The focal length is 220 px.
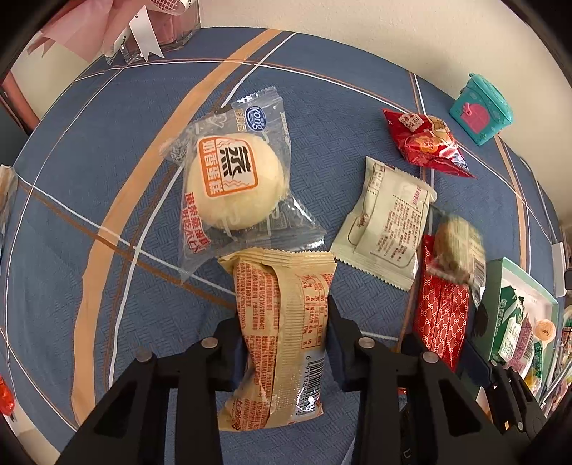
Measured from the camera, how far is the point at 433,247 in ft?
0.45

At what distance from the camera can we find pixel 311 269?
10.4cm

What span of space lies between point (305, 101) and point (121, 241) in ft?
0.63

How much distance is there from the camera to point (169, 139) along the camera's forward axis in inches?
5.84

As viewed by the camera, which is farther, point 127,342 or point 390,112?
point 390,112

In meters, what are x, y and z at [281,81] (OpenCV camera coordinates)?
(-0.003, -0.166, 0.175)

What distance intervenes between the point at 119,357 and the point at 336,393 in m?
0.15

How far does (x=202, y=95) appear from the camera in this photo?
0.16 meters

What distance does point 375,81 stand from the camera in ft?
0.64

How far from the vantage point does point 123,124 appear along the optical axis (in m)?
0.15

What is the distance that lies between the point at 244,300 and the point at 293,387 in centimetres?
4.7

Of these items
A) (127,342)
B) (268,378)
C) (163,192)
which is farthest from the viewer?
(163,192)

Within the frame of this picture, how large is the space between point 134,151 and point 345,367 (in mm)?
211

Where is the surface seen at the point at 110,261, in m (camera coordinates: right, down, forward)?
(-0.125, 0.011, 0.120)

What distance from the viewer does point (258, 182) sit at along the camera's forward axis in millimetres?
97

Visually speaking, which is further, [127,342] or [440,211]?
[440,211]

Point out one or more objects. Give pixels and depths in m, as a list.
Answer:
- cream packet (390, 222): 0.129 m
- tan packet (282, 322): 0.084 m
- red pouch (427, 143): 0.120 m
- red bar (442, 315): 0.124 m
- blue checked cloth (340, 118): 0.167 m
- blurred biscuit pack (458, 250): 0.114 m

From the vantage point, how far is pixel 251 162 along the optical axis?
9.5 centimetres
